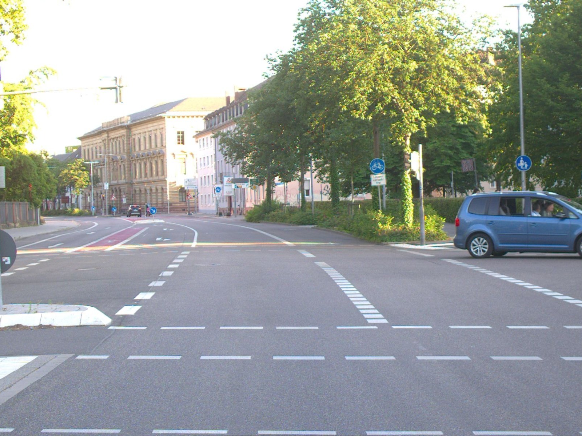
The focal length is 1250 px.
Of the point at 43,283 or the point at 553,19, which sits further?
the point at 553,19

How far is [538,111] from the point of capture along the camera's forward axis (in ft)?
173

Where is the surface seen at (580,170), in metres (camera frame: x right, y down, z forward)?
(11.12, -1.81, 48.03)

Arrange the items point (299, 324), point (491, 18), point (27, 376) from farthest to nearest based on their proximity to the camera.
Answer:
point (491, 18) > point (299, 324) > point (27, 376)

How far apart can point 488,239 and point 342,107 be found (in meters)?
15.9

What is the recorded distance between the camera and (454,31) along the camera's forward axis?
146ft

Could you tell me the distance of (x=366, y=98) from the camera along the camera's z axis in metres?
40.9

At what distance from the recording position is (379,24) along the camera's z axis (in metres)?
43.3

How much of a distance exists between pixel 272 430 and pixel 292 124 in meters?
58.7

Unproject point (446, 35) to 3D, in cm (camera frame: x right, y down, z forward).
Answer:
(517, -605, 4154)

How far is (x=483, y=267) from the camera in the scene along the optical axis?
27.2 m

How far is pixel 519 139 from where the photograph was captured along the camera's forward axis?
53.5 m

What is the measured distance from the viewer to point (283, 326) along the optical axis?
51.0ft

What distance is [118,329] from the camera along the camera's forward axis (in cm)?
1502

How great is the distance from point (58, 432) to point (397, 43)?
33.7 meters

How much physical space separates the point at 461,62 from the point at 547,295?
883 inches

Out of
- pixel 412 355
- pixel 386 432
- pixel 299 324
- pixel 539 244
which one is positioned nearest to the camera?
pixel 386 432

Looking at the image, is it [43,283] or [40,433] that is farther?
[43,283]

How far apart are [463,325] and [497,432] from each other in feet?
24.0

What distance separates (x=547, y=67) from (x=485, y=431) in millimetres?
41433

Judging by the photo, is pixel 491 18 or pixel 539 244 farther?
pixel 491 18

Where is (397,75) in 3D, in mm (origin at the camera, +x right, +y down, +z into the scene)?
(3685, -4900, 43080)

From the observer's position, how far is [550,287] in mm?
21610
